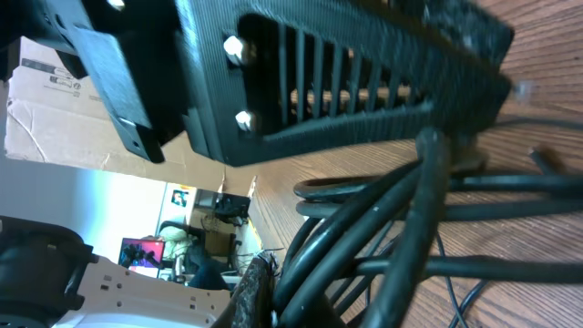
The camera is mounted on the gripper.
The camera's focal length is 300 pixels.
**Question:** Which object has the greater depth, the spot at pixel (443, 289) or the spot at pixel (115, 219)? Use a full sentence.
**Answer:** Between the spot at pixel (443, 289) and the spot at pixel (115, 219), the greater distance from the camera belongs to the spot at pixel (115, 219).

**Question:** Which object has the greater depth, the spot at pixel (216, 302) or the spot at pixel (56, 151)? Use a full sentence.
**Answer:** Between the spot at pixel (216, 302) and the spot at pixel (56, 151), the greater distance from the camera belongs to the spot at pixel (56, 151).

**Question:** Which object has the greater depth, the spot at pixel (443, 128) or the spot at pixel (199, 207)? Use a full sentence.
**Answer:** Between the spot at pixel (443, 128) and the spot at pixel (199, 207), the greater distance from the camera belongs to the spot at pixel (199, 207).

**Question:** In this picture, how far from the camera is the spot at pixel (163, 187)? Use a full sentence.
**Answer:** Looking through the camera, the spot at pixel (163, 187) is about 370.3 centimetres away.

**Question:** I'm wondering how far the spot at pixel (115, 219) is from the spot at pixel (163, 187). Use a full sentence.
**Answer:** The distance of the spot at pixel (163, 187) from the spot at pixel (115, 219) is about 66.5 centimetres.

